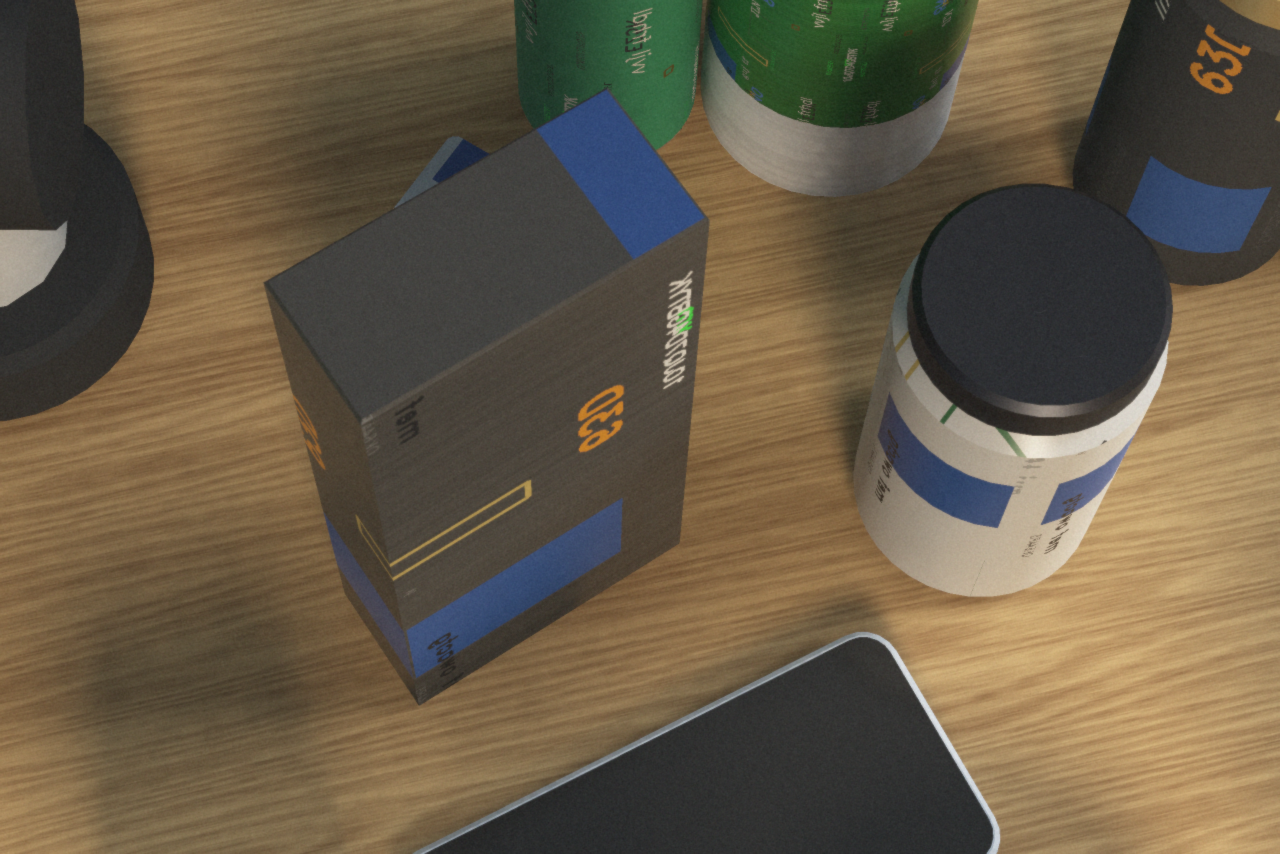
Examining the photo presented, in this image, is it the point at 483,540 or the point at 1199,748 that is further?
the point at 1199,748

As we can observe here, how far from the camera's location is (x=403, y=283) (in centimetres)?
51.5

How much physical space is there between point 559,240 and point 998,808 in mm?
233

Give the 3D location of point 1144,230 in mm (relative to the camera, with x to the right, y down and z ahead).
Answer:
(142, -55, 706)

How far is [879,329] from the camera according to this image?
72.4 cm

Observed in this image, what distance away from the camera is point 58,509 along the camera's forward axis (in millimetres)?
697

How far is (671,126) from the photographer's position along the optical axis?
0.73m

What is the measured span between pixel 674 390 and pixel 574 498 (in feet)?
0.13

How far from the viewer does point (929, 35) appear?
671 mm

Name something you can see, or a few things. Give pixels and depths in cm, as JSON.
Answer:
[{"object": "jar", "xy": [1010, 387], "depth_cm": 58.1}]

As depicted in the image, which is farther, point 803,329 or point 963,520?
point 803,329

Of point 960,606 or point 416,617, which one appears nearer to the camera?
point 416,617

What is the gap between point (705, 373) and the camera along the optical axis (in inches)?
28.24

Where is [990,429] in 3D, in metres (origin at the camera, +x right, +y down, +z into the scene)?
(0.083, 0.001, 0.595)

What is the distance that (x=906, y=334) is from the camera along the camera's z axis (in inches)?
23.83

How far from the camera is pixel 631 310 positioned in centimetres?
53.8

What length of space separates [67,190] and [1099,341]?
0.862 feet

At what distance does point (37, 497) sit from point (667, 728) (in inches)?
7.40
